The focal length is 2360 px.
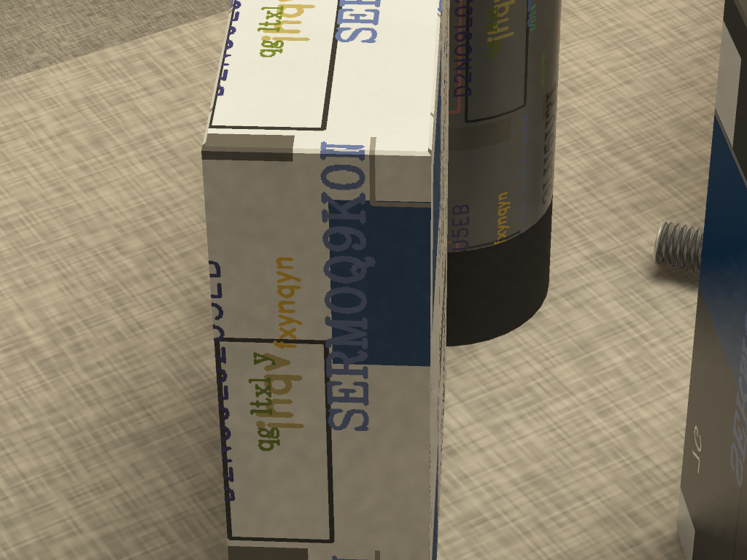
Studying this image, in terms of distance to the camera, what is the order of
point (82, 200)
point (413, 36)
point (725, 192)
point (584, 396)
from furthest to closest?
point (82, 200), point (584, 396), point (725, 192), point (413, 36)

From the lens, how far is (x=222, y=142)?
0.55m

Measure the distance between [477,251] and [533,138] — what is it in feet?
0.14

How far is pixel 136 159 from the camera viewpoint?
0.89 meters

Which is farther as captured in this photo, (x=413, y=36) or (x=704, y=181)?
(x=704, y=181)

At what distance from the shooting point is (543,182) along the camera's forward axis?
2.572 ft

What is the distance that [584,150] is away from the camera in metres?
0.90

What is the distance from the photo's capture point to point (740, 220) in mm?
617

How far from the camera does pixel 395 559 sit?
0.63 meters

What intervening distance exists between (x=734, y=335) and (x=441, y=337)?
0.351ft

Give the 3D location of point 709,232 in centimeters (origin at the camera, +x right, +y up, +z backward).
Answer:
(9.3, 1.3, -65.2)

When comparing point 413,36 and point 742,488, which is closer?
point 413,36

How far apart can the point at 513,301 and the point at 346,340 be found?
22.3 cm

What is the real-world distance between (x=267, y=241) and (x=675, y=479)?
9.01 inches

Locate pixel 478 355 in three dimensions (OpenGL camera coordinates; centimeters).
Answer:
(3.5, -2.6, -79.8)

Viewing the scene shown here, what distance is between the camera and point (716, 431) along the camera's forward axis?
66.4cm

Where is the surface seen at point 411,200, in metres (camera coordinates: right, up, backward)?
(0.009, 0.019, -0.557)

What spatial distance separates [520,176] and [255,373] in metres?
0.20

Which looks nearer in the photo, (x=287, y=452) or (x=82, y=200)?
(x=287, y=452)

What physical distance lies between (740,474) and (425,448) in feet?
0.31

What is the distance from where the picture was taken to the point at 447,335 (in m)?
0.80

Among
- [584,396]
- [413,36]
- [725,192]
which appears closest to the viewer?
[413,36]

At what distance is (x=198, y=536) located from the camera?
72.9 centimetres
